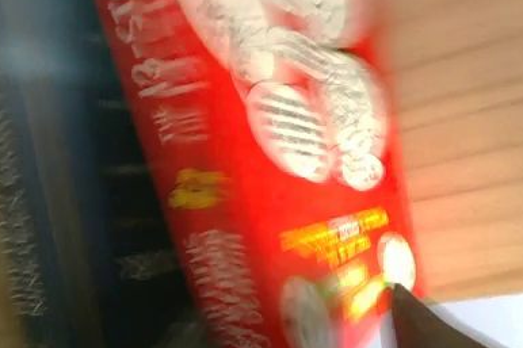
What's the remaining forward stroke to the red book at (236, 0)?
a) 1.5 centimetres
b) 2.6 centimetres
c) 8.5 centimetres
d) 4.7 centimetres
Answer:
d)
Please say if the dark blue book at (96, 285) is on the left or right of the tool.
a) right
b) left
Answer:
b)
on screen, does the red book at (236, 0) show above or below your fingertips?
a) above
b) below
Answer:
a)
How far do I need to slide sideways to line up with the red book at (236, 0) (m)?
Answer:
left: 0.019 metres
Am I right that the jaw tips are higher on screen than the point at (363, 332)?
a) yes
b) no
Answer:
a)
